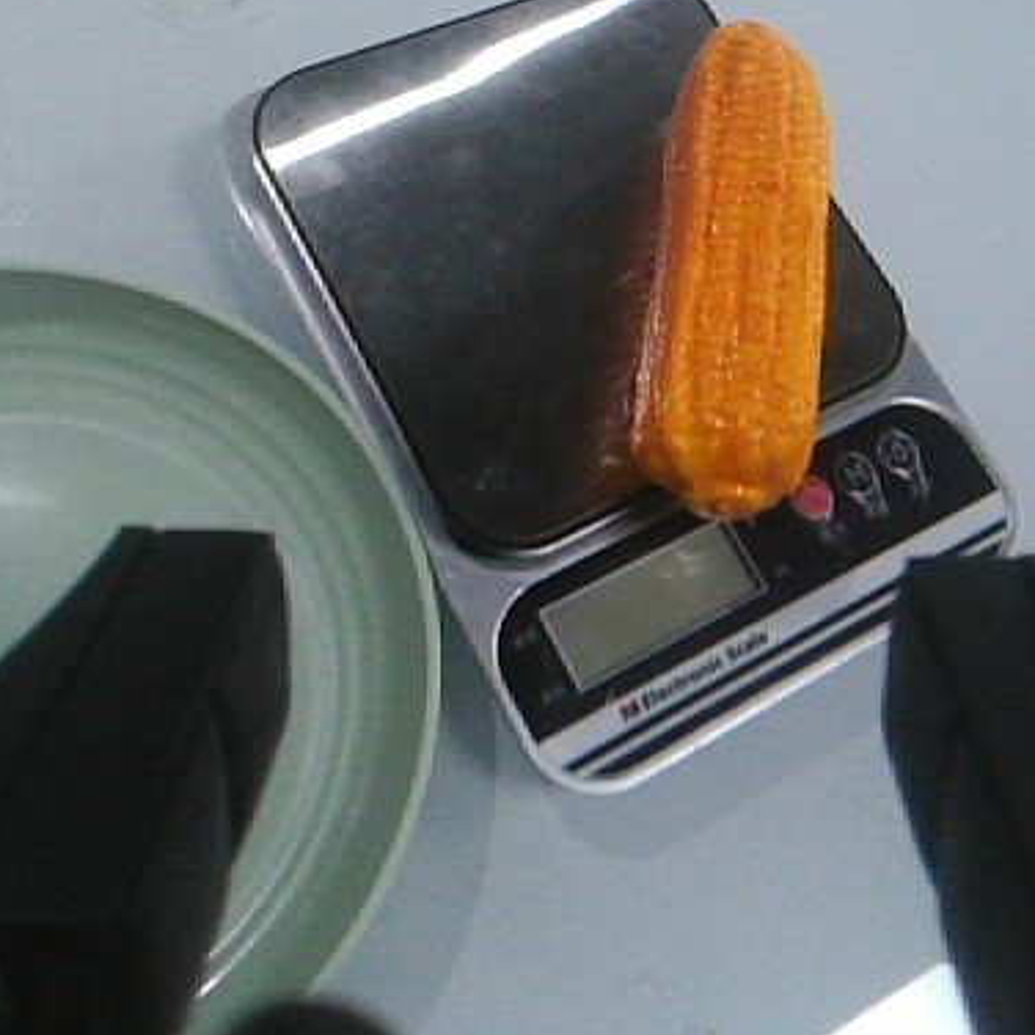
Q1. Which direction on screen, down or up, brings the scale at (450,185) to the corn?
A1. down

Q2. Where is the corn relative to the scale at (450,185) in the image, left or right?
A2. right

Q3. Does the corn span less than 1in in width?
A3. no

